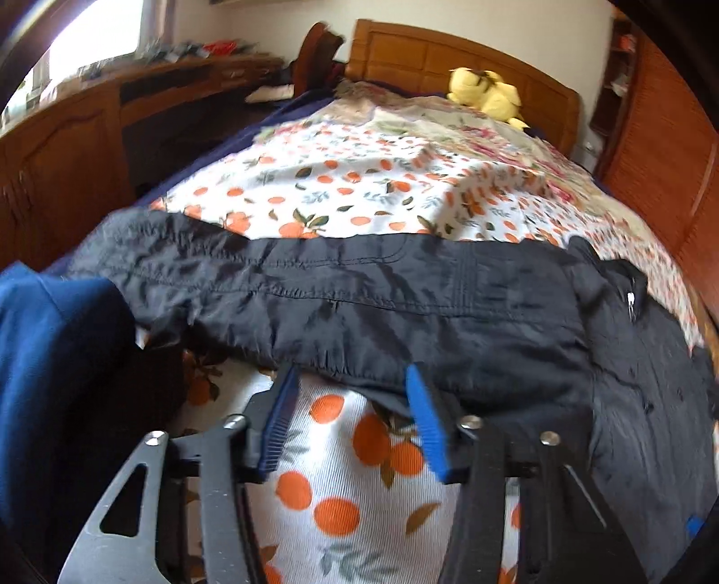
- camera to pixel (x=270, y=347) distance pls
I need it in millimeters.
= 140
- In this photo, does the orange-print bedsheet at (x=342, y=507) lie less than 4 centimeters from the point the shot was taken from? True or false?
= false
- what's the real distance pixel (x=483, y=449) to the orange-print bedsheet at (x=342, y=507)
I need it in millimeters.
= 75
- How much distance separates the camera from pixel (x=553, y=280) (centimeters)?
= 16.6
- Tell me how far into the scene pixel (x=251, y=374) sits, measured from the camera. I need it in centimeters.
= 14.7
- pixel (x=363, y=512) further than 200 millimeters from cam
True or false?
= false
